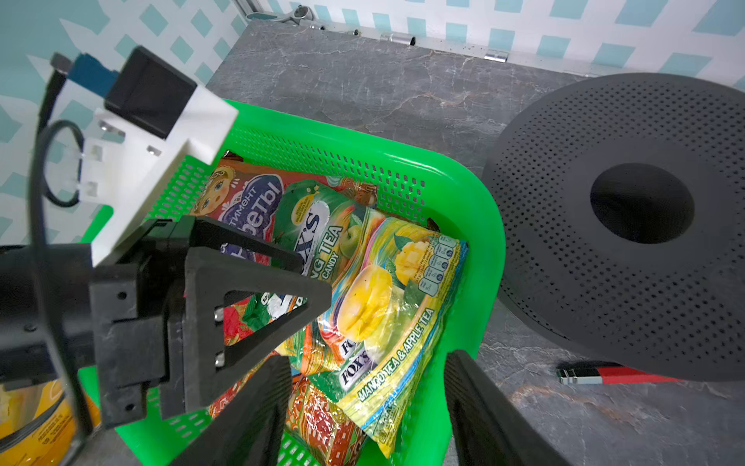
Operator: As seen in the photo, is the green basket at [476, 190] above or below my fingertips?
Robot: above
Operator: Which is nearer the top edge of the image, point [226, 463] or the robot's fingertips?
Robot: the robot's fingertips
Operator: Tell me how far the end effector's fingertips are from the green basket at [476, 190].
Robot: about 0.136 m
